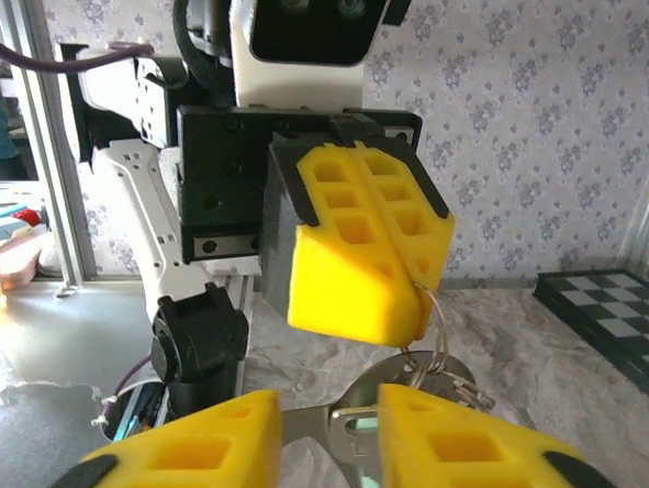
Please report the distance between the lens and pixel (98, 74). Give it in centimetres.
39.0 cm.
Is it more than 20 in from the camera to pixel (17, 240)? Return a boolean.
True
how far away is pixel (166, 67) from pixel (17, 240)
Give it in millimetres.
712 mm.
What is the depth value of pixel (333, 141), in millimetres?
144 mm.
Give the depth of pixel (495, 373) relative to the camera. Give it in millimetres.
562 mm.
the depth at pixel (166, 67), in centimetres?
26.6 cm.
